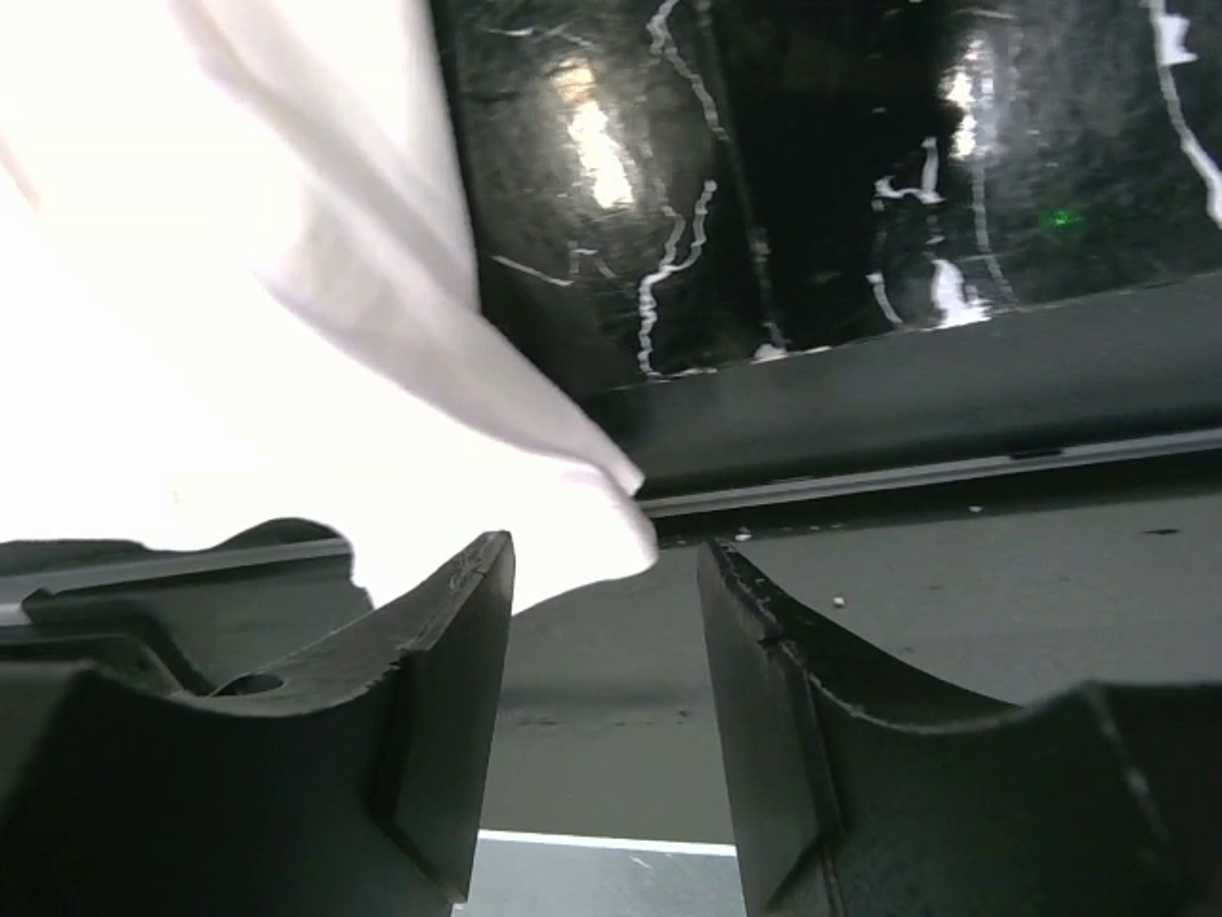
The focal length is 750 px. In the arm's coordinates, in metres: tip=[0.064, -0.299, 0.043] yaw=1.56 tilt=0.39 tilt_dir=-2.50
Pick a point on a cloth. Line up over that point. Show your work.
Cloth: pixel (367, 381)
Spot straight below the gripper: (616, 533)
Offset right in the picture: about -0.048 m
Offset up in the picture: about 0.032 m
Picture right, in the arm's axes = (cos(yaw), sin(yaw)) = (cos(1.56), sin(1.56)) = (0.011, 1.000)
Picture up, in the arm's axes = (-sin(yaw), cos(yaw)) = (-1.000, 0.011)
Move = offset right * picture right + offset up * picture up = -0.048 * (0.011, 1.000) + 0.032 * (-1.000, 0.011) = (-0.033, -0.048) m
Goal = tip + move = (0.064, -0.299) + (-0.033, -0.048) = (0.031, -0.347) m
Distance to move = sqrt((-0.033)^2 + (-0.048)^2) = 0.058 m
Lined up before the move (within 0.02 m)? 0.058 >= 0.02, so no
